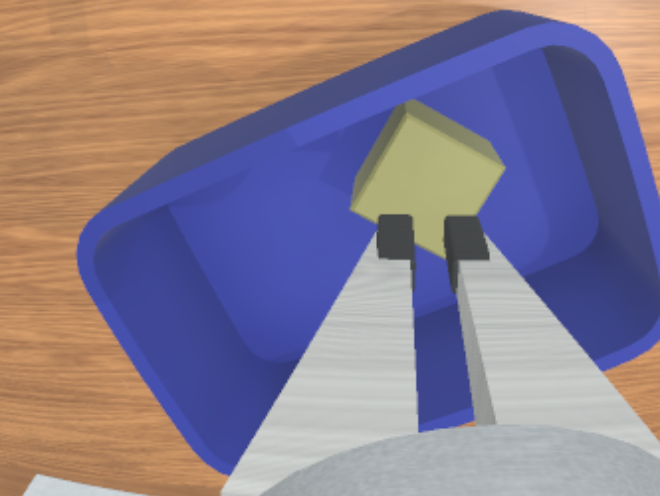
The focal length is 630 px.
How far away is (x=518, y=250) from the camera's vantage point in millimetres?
299

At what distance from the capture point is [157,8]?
0.269 meters

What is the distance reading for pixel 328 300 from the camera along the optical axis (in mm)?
319

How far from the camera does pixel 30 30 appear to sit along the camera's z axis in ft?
0.911

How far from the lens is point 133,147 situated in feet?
0.978

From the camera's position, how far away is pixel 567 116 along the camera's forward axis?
0.873 ft

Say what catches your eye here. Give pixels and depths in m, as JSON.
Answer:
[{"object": "bin", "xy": [294, 235], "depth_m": 0.306}, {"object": "cube", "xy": [425, 173], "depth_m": 0.240}]

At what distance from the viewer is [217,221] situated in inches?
12.06
